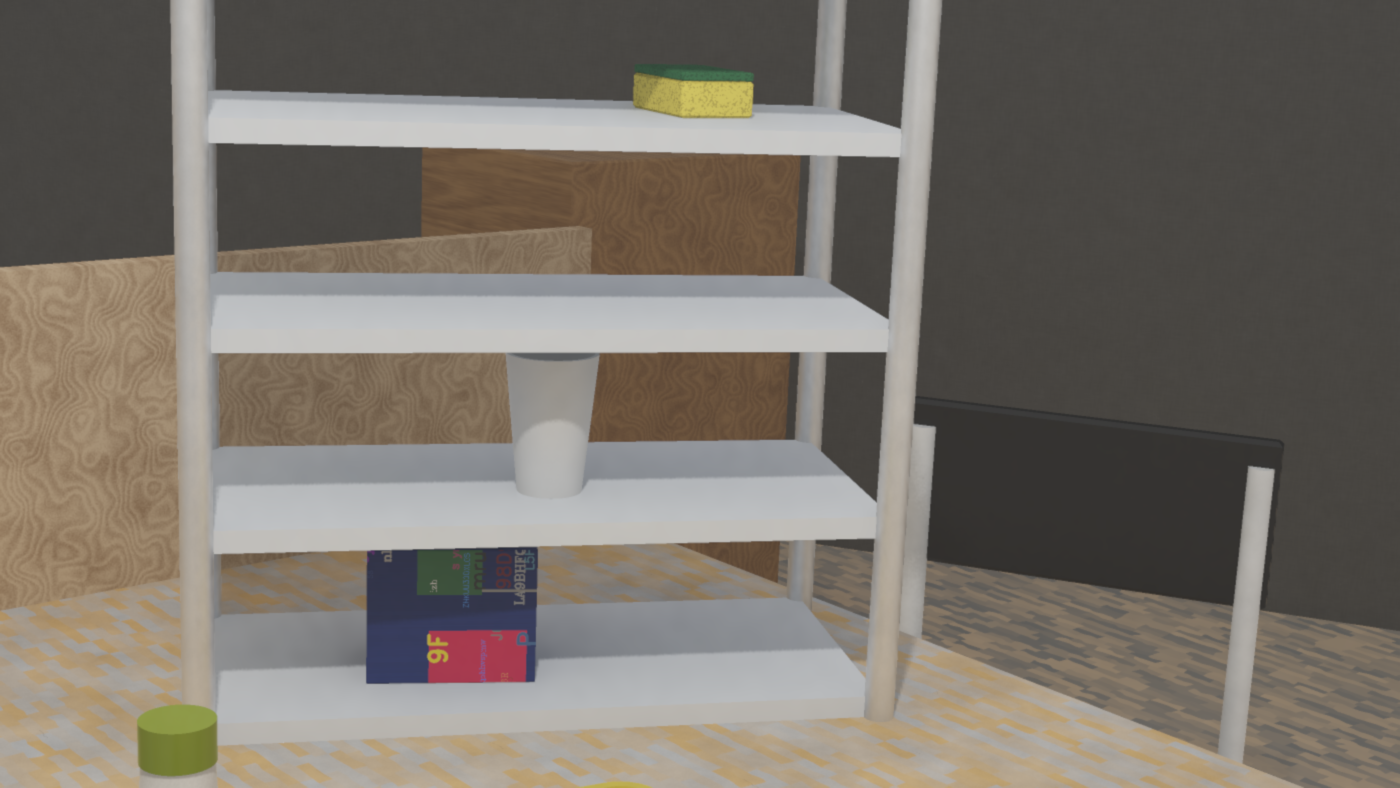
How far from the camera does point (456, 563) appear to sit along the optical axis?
1.37 m

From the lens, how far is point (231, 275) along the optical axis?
1439 millimetres

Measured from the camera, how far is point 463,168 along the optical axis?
3.51 metres

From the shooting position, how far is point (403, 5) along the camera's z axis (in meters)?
4.73

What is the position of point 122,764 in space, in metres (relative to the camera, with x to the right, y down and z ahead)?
(-0.373, 0.239, 1.269)

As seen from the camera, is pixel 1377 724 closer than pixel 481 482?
No

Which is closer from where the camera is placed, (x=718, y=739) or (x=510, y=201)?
(x=718, y=739)

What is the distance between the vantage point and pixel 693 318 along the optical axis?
1.35 metres

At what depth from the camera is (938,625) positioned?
13.408ft

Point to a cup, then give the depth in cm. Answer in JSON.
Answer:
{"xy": [551, 419], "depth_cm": 136.1}

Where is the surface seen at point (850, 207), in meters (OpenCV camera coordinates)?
(0.339, -0.420, 4.428)

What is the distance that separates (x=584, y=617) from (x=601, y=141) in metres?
0.43

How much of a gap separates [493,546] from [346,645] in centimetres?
20.5

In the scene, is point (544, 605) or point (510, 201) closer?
point (544, 605)

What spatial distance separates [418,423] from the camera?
1766 millimetres

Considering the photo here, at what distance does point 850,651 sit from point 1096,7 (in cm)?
290.1

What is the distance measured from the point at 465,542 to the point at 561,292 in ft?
0.71

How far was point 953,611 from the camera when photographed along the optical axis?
4179 mm
